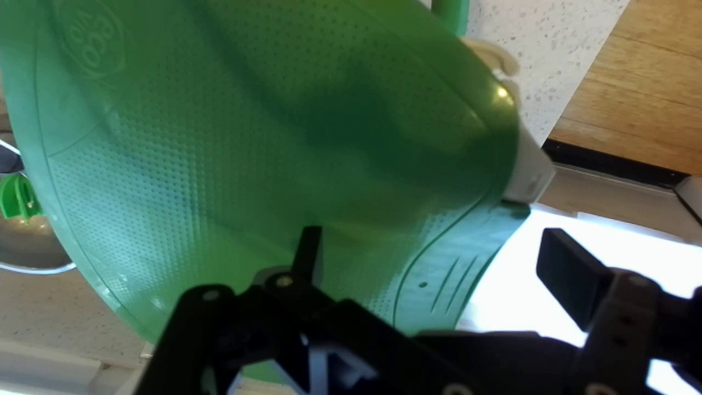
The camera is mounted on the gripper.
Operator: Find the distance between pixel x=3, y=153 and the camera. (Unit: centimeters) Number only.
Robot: 40.4
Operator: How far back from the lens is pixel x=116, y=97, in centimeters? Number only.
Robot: 14.1
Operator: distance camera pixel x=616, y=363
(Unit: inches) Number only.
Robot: 3.0
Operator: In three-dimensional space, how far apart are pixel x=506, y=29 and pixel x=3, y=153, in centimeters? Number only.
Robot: 49.2
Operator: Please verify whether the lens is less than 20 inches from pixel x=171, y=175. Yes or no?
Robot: yes
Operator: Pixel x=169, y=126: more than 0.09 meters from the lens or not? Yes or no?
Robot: yes
